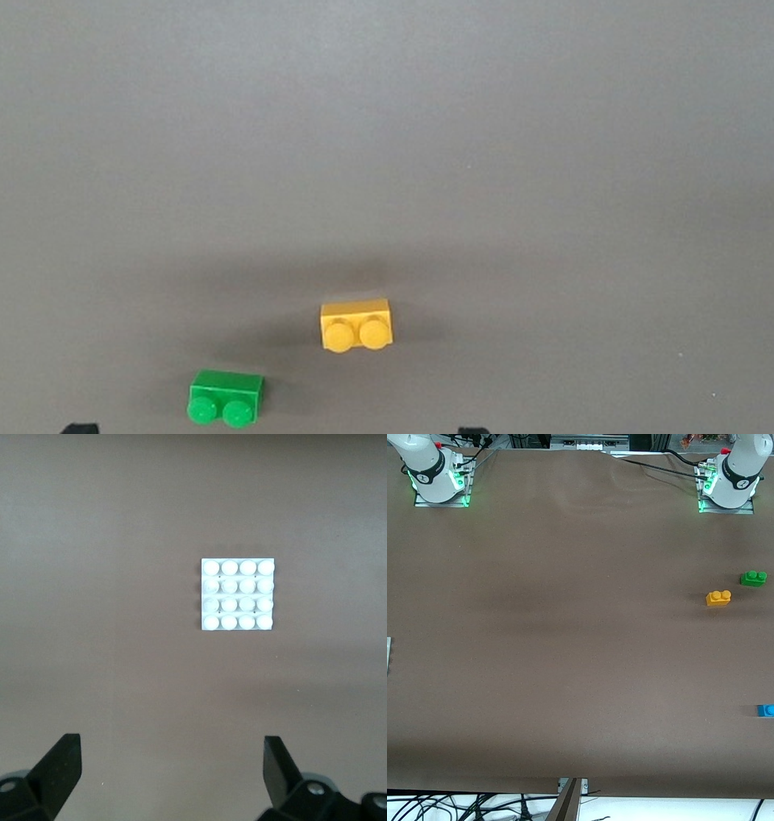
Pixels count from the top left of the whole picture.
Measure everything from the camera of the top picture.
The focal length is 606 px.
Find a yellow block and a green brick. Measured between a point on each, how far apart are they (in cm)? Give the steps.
Yellow block: pixel (359, 325), depth ≈ 53.8 cm
Green brick: pixel (226, 398), depth ≈ 53.1 cm
Offset in the image plane ≈ 13.3 cm
Depth offset = 53.8 − 53.1 = 0.7 cm
Total distance = √(offset in the image plane² + depth offset²) = √(13.3² + 0.7²) = 13.3 cm
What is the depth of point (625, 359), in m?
0.575
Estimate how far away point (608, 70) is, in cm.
52.5
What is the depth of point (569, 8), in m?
0.515
